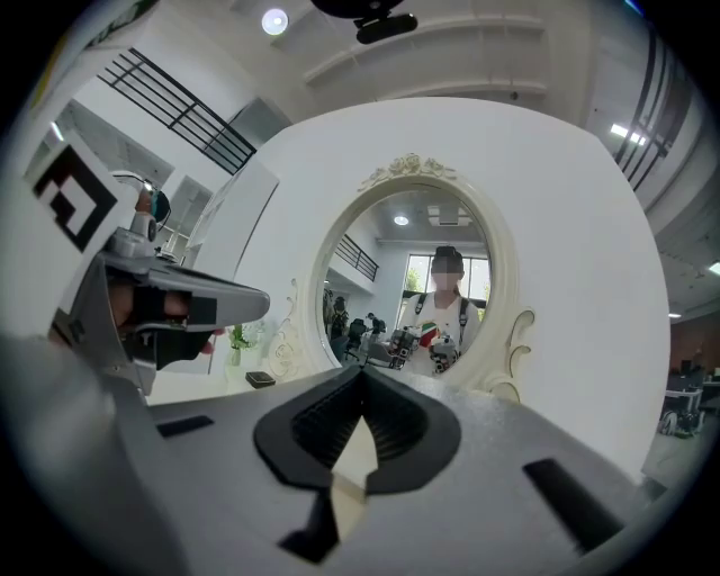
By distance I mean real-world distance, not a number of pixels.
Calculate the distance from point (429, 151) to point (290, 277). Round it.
It comes to 65 centimeters.

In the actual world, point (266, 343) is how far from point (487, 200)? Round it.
It's about 77 centimeters.

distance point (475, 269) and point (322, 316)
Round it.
Somewhere around 43 centimeters.

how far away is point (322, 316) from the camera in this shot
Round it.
I'd estimate 50 centimeters.

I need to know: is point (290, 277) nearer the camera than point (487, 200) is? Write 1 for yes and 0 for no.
0

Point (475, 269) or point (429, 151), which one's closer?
The closer one is point (475, 269).

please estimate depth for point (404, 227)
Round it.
It's roughly 47 centimeters from the lens.

